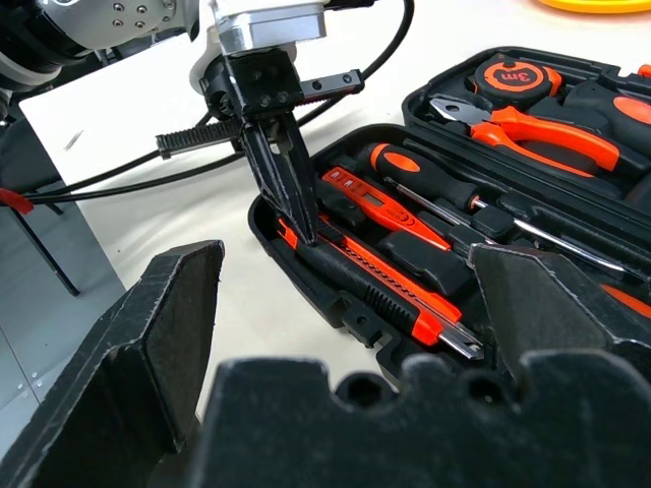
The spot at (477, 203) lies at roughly 24.1 centimeters from the camera.
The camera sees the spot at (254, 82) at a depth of 20.1 centimeters.
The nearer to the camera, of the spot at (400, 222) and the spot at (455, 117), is the spot at (400, 222).
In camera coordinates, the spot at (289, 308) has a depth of 23.9 centimeters.
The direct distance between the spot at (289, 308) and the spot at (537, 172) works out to 16.8 centimeters.
